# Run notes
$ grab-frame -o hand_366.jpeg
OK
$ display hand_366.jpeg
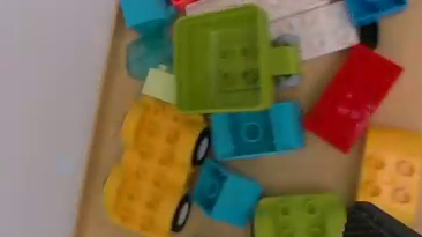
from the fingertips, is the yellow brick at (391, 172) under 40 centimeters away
yes
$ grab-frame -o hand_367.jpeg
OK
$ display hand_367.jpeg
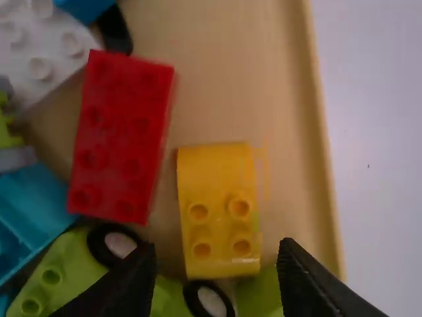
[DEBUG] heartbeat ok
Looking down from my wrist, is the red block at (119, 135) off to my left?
yes
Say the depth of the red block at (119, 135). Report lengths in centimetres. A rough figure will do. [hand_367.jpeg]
10
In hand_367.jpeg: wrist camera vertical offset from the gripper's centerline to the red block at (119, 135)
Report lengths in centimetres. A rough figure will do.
up: 4
